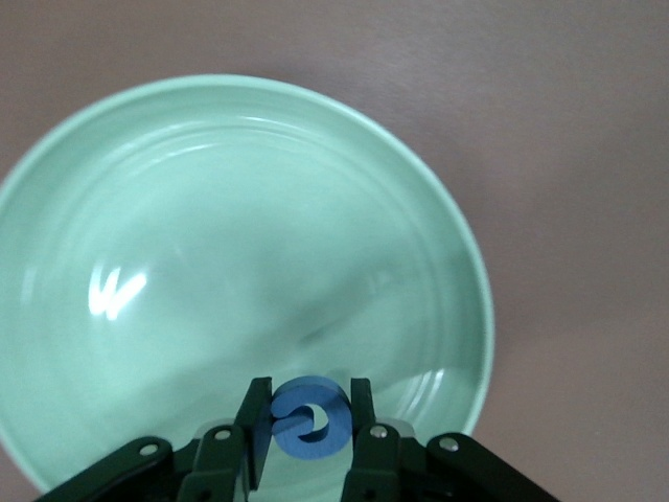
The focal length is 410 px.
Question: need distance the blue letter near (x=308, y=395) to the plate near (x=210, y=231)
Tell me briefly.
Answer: Around 7.6 centimetres.

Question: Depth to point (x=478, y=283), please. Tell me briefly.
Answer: It's 16.4 centimetres away.

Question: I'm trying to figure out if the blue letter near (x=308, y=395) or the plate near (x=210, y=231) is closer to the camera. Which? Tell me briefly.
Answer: Closer: the blue letter

